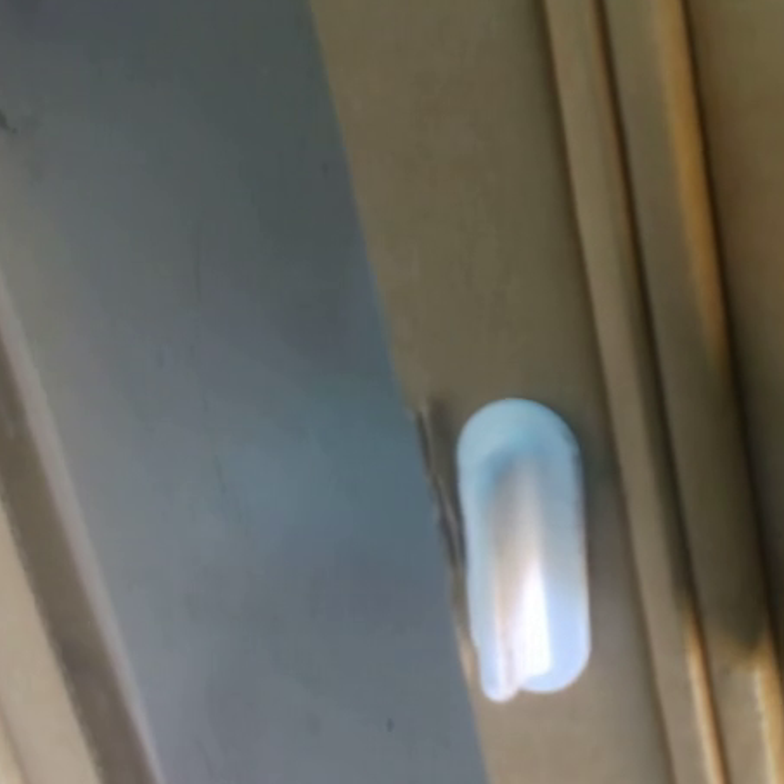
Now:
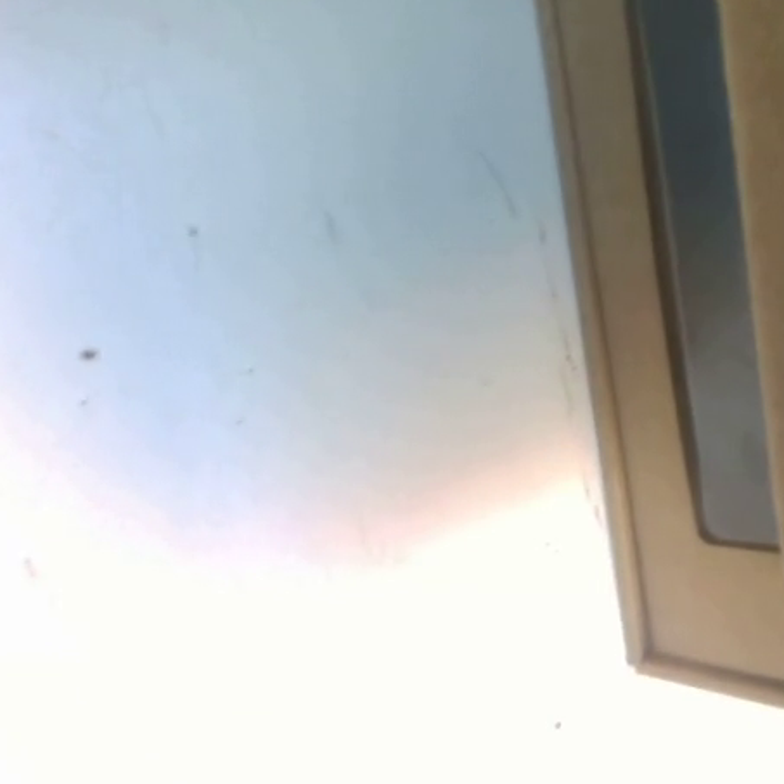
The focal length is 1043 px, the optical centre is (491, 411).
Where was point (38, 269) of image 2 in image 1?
out of view
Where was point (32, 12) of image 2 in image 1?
out of view
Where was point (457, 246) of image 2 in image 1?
out of view
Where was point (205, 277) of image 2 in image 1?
out of view
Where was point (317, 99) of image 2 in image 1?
out of view
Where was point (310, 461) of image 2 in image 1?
out of view
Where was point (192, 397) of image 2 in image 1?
out of view
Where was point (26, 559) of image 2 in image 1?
out of view
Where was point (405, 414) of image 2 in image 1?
out of view
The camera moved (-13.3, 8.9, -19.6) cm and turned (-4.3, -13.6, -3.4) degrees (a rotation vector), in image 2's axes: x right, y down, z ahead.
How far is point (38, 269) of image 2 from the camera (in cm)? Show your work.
In image 1: out of view, so can't triangulate
Estimated depth: about 21.3 cm
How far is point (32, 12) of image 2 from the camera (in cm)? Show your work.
In image 1: out of view, so can't triangulate
Estimated depth: about 21.2 cm
